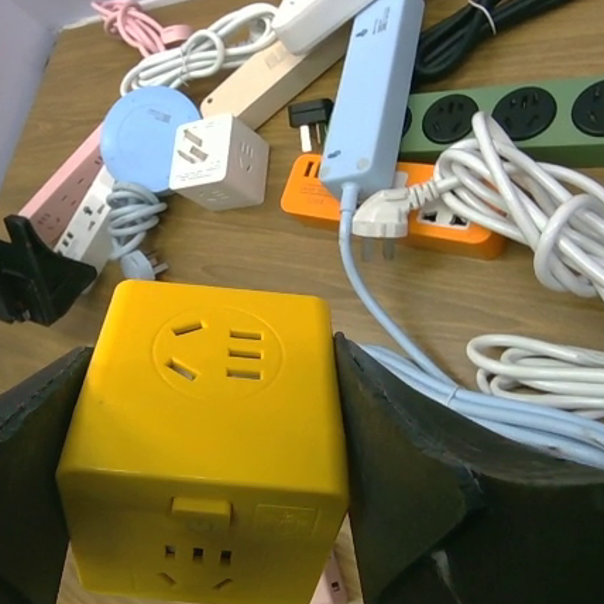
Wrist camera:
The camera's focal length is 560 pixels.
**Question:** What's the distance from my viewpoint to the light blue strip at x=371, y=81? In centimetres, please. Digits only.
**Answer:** 37.7

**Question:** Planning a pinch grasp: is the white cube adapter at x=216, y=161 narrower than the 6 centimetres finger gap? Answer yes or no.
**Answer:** No.

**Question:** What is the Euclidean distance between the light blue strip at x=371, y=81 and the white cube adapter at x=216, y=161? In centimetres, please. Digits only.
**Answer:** 13.2

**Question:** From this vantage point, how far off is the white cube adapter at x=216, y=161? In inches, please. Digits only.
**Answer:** 17.4

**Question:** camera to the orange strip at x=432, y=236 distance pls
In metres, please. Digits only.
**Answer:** 0.353

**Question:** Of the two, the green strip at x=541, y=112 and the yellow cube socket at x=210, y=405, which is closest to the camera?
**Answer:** yellow cube socket

